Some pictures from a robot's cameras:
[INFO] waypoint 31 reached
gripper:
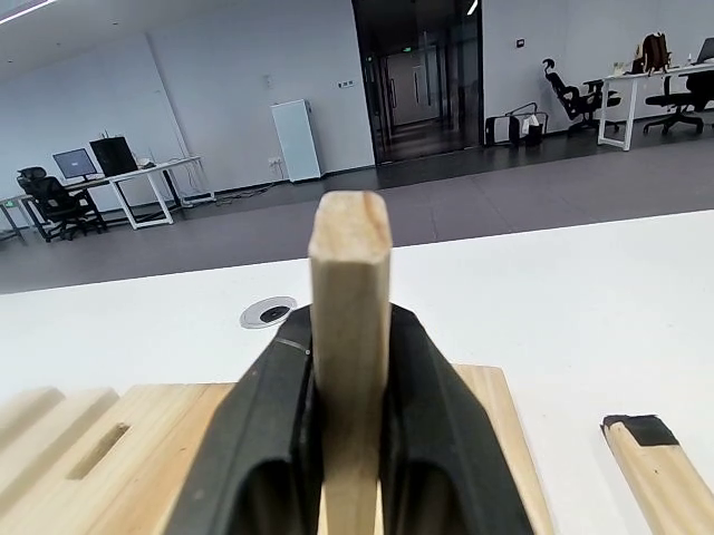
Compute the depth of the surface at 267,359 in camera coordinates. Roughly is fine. About 7 centimetres
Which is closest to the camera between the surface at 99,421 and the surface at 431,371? The surface at 431,371
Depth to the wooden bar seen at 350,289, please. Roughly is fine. About 6 centimetres
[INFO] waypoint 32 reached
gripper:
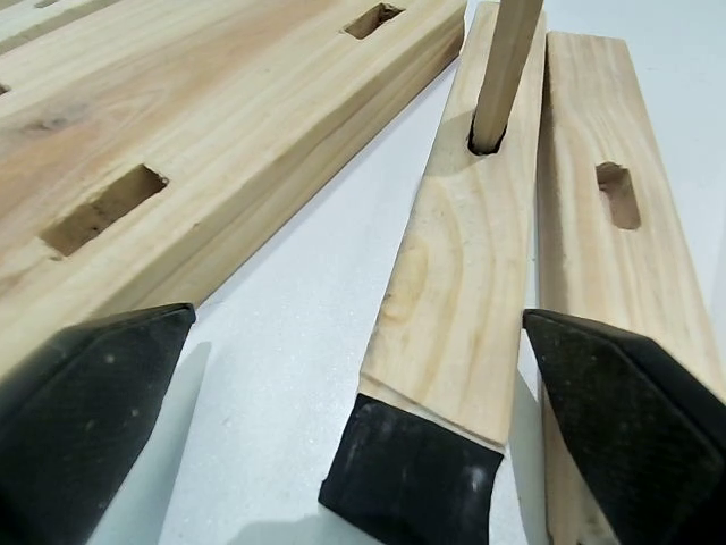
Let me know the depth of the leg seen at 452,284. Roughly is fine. About 9 centimetres
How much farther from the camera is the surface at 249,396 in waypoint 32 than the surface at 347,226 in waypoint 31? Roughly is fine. 4 centimetres
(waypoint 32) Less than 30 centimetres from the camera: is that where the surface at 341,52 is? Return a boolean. True
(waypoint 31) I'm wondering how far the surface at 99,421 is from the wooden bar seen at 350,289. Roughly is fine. About 19 centimetres
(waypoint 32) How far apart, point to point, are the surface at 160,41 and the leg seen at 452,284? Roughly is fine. About 17 centimetres
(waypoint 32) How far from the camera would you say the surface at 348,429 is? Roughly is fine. About 8 centimetres
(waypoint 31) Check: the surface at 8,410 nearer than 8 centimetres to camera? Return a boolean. False
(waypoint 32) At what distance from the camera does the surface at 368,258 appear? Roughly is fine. About 13 centimetres
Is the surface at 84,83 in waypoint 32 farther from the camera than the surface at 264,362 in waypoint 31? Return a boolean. True
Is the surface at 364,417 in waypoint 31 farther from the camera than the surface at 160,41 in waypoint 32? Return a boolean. False
